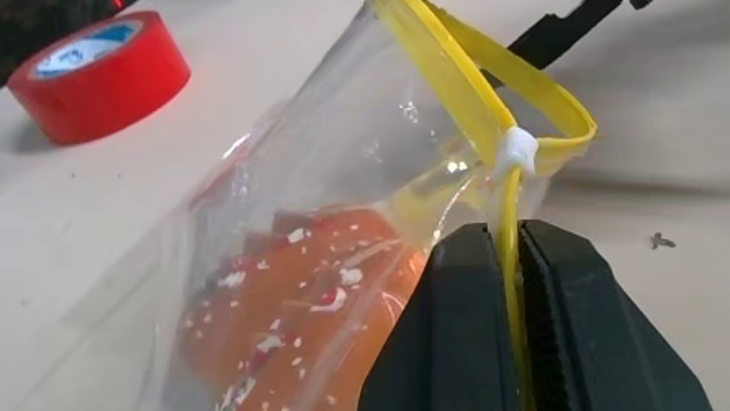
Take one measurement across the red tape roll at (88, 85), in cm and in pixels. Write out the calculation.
Physical size ≈ 10.4 cm
Opposite edges: (31, 117), (174, 39)
Size in pixels = √((174 − 31)² + (117 − 39)²) = 163 px
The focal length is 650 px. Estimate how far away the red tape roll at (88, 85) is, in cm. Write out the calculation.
Depth = focal length × physical size / size in pixels = 650 × 10.4 / 163 = 41.5 cm
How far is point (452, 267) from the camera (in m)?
0.08
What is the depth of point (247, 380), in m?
0.17
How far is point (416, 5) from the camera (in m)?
0.14
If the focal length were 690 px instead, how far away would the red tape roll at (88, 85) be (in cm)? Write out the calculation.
Depth = focal length × physical size / size in pixels = 690 × 10.4 / 163 = 44.0 cm
